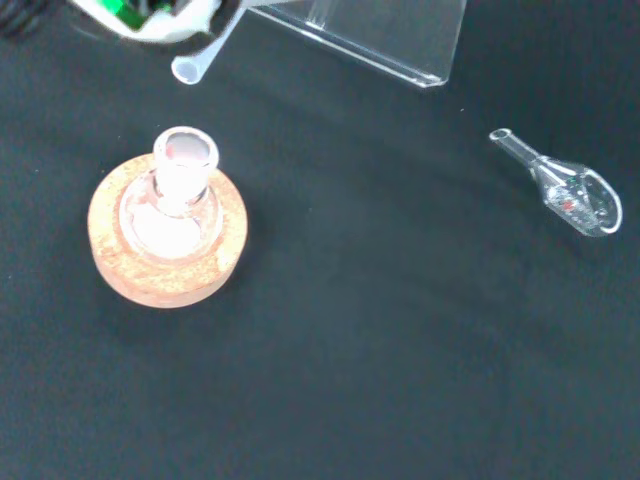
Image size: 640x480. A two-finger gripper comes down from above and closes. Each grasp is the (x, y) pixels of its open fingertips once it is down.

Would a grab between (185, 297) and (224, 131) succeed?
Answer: Yes

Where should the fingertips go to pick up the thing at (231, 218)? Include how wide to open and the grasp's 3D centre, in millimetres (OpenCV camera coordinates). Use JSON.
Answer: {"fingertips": [[113, 151], [246, 176]], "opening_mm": 63, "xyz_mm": [-68, -37, 296]}

